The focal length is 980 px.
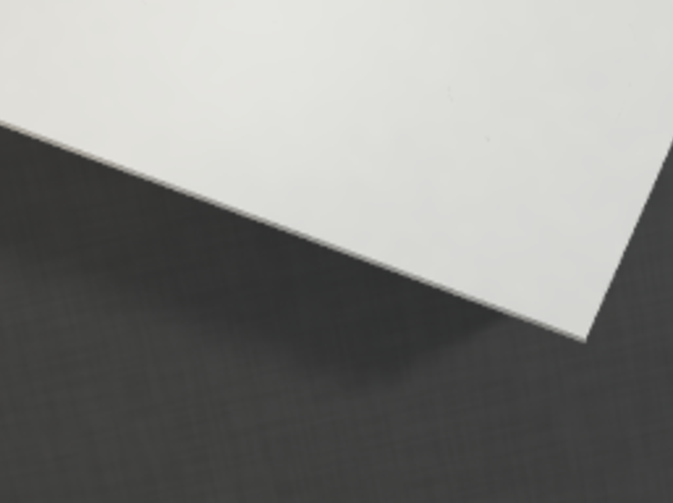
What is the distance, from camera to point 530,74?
5.55 inches

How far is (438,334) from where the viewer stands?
17.4 centimetres

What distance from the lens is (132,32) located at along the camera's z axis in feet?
0.441

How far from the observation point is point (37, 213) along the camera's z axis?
0.536ft

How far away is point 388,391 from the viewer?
0.576 feet
